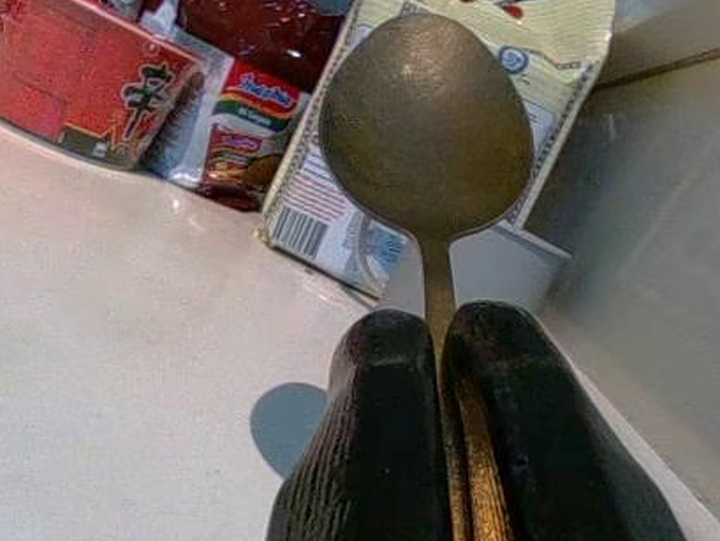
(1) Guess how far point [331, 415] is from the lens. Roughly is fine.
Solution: approx. 0.08 m
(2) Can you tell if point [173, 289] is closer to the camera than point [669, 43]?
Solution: yes
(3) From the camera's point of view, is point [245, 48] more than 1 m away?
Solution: no
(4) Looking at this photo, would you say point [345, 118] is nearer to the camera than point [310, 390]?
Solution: yes
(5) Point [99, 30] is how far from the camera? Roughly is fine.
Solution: approx. 0.41 m
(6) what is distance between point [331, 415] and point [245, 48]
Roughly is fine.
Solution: approx. 0.46 m
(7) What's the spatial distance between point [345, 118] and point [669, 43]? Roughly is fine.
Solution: approx. 0.30 m
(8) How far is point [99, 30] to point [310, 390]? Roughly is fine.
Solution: approx. 0.27 m
